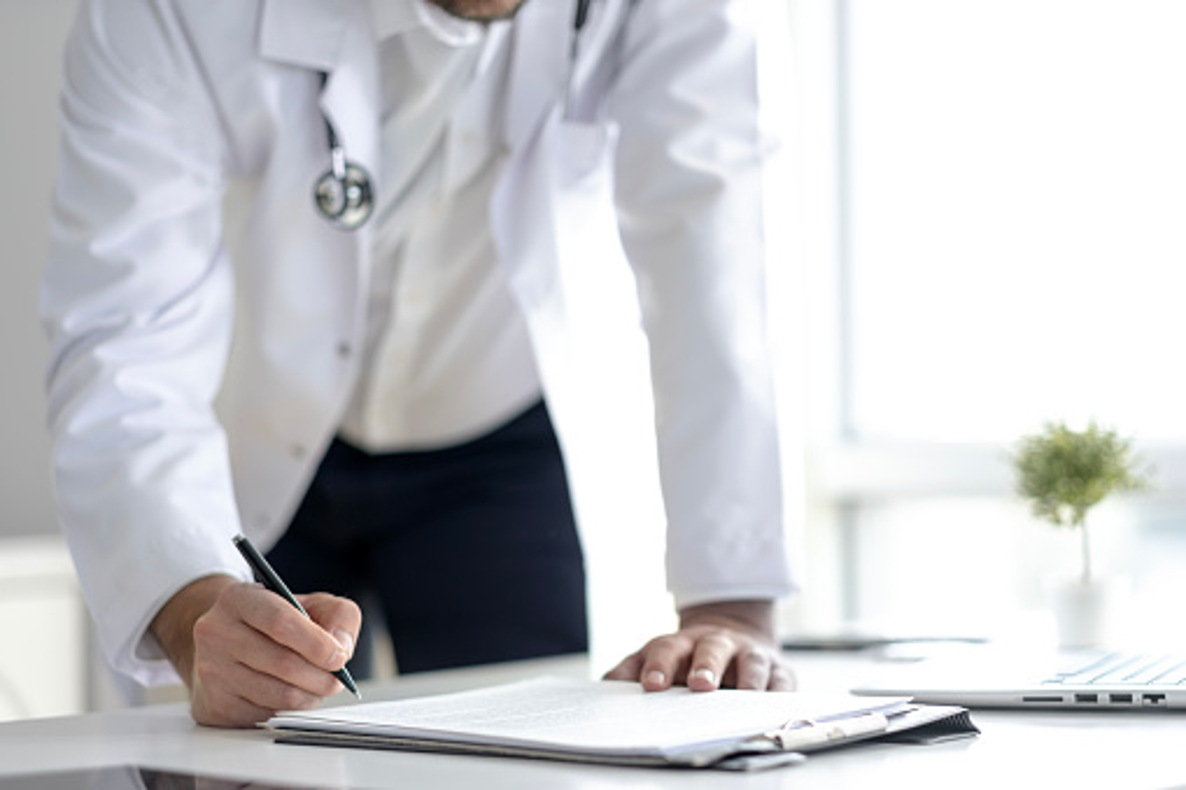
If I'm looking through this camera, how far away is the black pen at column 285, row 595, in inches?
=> 49.6 in
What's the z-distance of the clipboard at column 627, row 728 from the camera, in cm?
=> 116.9 cm
